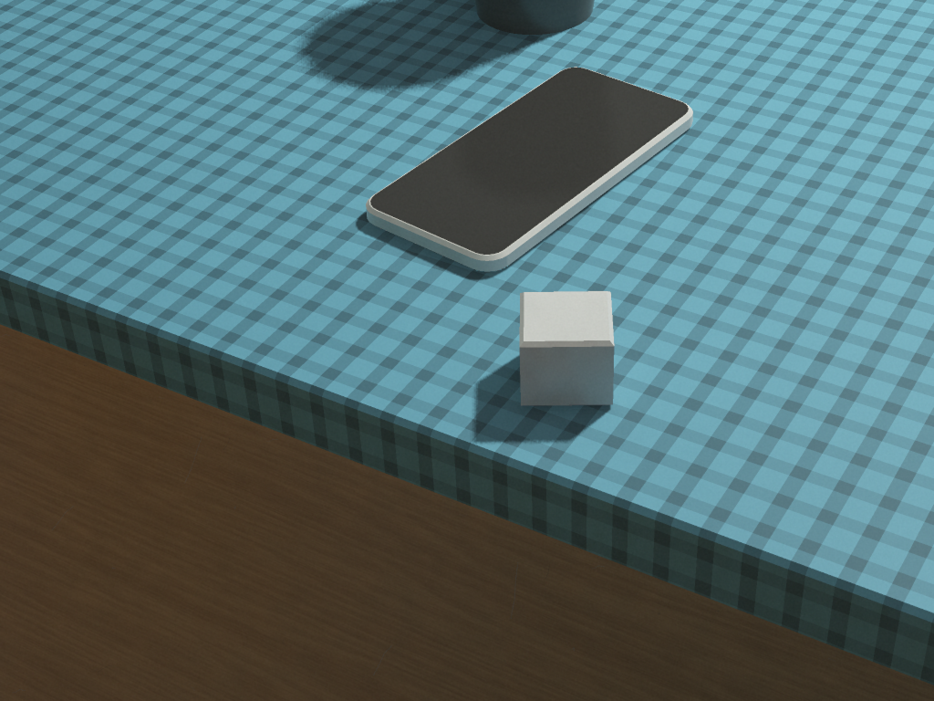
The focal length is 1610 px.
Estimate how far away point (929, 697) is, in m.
1.299
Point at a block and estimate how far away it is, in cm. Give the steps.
Location: (566, 349)
Endpoints: (565, 292), (567, 404)
Span in pixels = √((567 − 565)² + (404 − 292)²) = 112 px
Physical span ≈ 3.9 cm
Depth = focal length × physical span / span in pixels = 1610 × 3.9 / 112 = 56.1 cm
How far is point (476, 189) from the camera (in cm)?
65.7
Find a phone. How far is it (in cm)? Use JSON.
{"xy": [528, 168], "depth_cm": 66.8}
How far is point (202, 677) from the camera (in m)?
1.346
